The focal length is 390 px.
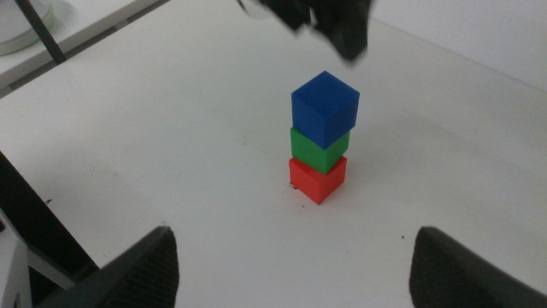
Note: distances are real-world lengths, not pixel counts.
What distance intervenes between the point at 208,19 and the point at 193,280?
0.51 metres

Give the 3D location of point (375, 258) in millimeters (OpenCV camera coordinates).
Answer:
(121, 115, 435)

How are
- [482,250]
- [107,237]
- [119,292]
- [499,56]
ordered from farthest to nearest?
[499,56], [107,237], [482,250], [119,292]

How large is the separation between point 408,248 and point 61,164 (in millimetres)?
474

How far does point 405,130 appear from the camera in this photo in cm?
54.9

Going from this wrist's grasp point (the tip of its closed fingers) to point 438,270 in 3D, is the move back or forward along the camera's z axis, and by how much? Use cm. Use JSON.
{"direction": "back", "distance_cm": 1.9}

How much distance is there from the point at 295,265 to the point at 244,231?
7.3 centimetres

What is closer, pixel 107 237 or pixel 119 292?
pixel 119 292

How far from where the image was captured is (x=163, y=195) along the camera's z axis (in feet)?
1.66

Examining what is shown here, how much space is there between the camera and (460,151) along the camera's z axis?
522mm

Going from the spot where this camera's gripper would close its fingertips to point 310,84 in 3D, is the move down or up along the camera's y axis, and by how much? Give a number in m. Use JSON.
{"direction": "up", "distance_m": 0.106}

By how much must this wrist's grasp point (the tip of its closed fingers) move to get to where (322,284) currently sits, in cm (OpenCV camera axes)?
(5.2, 10.7, 30.2)

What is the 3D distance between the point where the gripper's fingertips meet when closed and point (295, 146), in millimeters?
329

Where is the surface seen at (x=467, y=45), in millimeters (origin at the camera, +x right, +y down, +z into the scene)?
(317, -174, 615)

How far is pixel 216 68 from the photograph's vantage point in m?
0.65

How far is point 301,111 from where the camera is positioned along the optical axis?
391 mm

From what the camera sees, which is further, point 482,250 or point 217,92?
point 217,92

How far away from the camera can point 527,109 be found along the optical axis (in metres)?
0.56

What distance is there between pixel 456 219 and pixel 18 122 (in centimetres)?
64.3

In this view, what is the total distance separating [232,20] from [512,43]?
0.47 meters

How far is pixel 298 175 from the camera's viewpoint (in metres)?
0.47

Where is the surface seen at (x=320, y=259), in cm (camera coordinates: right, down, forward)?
(6.0, 11.7, 43.7)

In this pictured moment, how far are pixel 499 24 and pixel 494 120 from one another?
5.55 inches

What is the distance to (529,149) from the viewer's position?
1.702 ft

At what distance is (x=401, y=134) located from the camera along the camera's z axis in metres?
0.55

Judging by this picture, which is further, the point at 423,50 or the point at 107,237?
the point at 423,50

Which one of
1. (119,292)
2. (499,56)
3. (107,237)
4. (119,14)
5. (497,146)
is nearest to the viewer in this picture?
(119,292)
